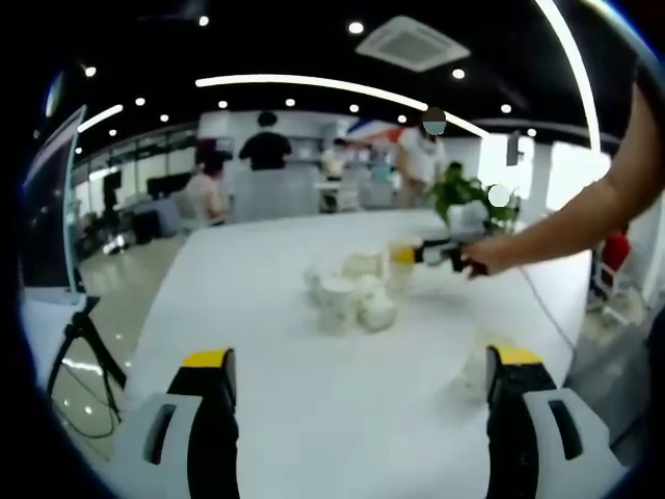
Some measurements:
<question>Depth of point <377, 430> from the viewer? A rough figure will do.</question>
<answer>20 cm</answer>
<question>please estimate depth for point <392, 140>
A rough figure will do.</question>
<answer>519 cm</answer>
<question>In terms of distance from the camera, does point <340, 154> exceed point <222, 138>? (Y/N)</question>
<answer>Y</answer>
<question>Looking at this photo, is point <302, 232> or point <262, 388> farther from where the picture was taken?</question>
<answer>Point <302, 232></answer>
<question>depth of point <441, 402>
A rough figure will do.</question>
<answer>23 cm</answer>
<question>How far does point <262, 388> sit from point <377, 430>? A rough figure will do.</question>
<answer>16 cm</answer>
